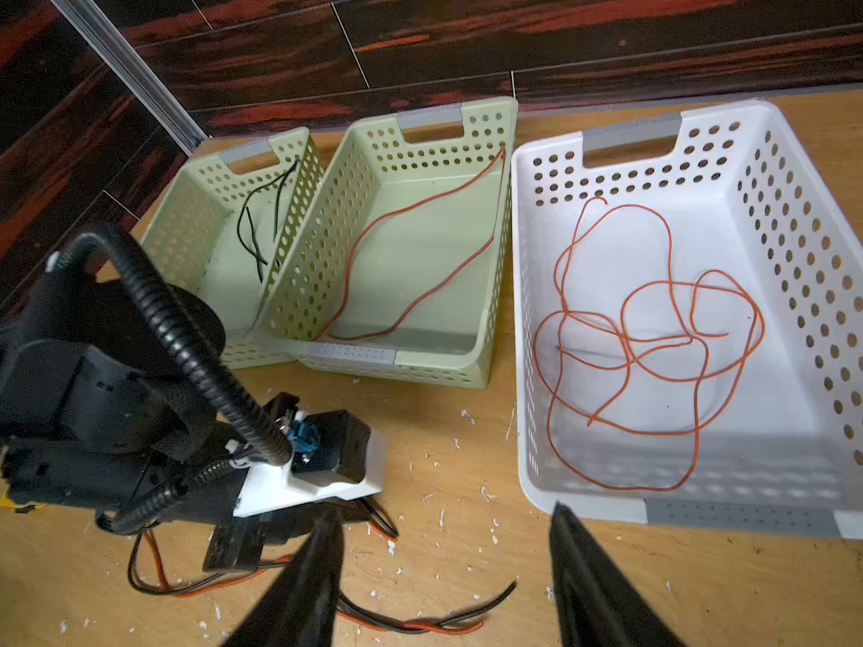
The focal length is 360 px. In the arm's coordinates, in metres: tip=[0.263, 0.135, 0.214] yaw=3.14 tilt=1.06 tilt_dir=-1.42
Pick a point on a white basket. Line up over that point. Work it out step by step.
White basket: at (825, 456)
Going straight down, the gripper lands at: (515, 552)
Error right in the image ≈ 0.208 m
Error up in the image ≈ 0.046 m
Image right, in the arm's axes = (cos(yaw), sin(yaw)) = (cos(3.14), sin(3.14)) = (-1.000, 0.002)
Image up, in the arm's axes = (-sin(yaw), cos(yaw)) = (-0.002, -1.000)
Move = error right × image right + error up × image up = 0.208 × (-1.000, 0.002) + 0.046 × (-0.002, -1.000) = (-0.208, -0.046) m
Target = tip + move = (0.263, 0.135) + (-0.208, -0.046) = (0.055, 0.089) m
Distance to move = √((-0.208)² + (-0.046)²) = 0.213 m
Lined up already (within 0.02 m)? 0.213 ≥ 0.02, so no
